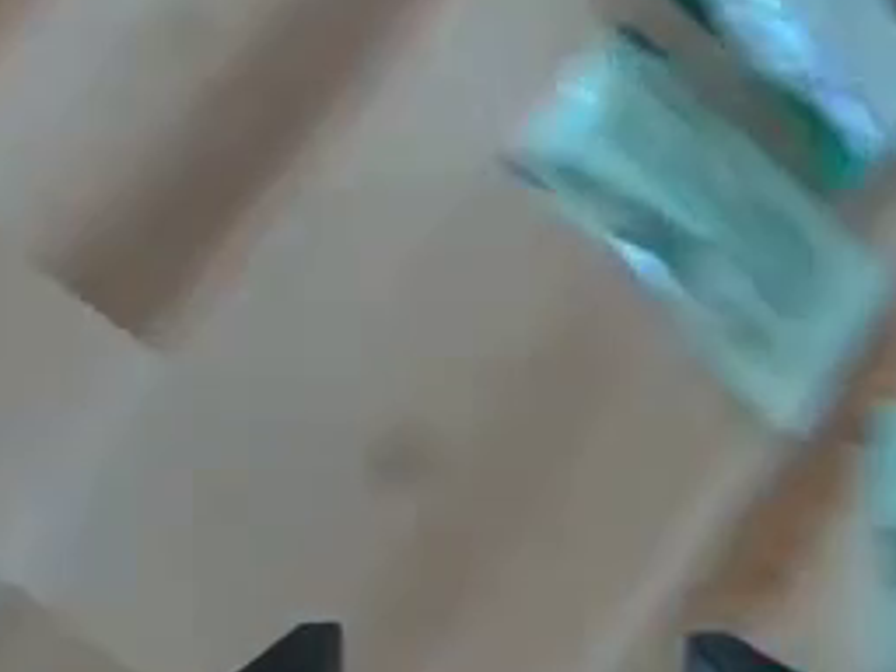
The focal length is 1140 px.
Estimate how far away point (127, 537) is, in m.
0.17
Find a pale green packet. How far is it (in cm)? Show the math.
Location: (771, 285)
Edge pixels: (560, 80), (844, 365)
Span in pixels = sqrt((844 - 560)^2 + (365 - 80)^2) = 402 px
Physical span ≈ 6.6 cm
Distance from the camera = focal length * physical span / span in pixels = 1140 * 6.6 / 402 = 18.7 cm
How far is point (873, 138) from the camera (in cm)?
18.4
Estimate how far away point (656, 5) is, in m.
0.18
